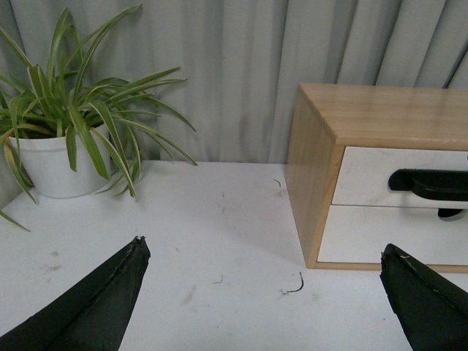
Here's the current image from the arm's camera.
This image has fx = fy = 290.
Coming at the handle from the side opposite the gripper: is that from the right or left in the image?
right
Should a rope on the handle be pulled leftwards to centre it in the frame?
yes
